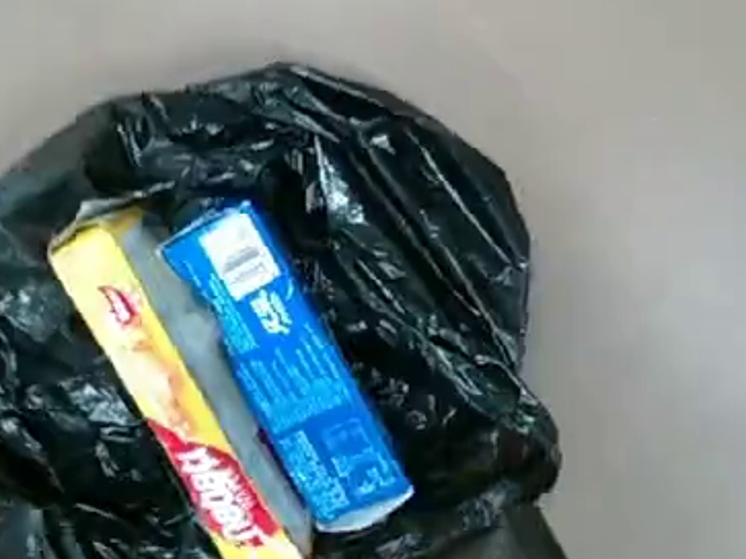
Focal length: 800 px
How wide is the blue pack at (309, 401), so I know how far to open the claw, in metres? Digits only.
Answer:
0.053
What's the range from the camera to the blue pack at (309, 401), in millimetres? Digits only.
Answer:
407
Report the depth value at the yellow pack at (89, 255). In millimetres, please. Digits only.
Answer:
362
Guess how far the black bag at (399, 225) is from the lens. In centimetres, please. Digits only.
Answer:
39.9
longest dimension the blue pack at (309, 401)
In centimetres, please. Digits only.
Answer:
18.4
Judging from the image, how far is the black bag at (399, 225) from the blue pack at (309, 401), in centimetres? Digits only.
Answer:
10.1
